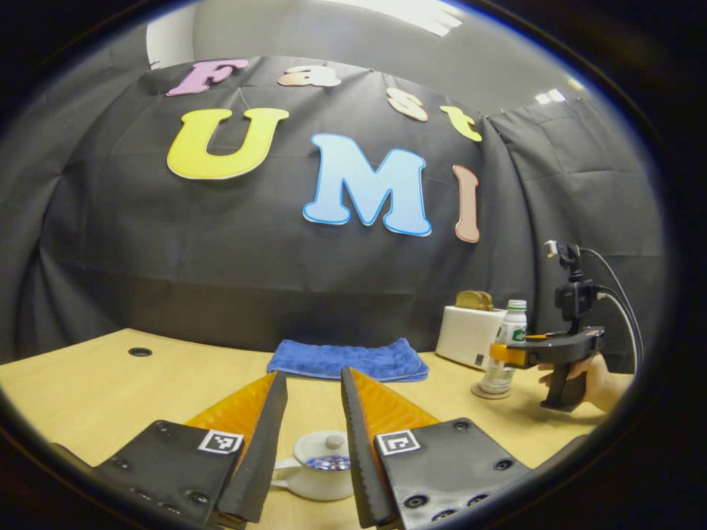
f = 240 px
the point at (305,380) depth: 41.8 cm
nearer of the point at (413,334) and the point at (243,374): The point at (243,374)
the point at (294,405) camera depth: 30.9 cm
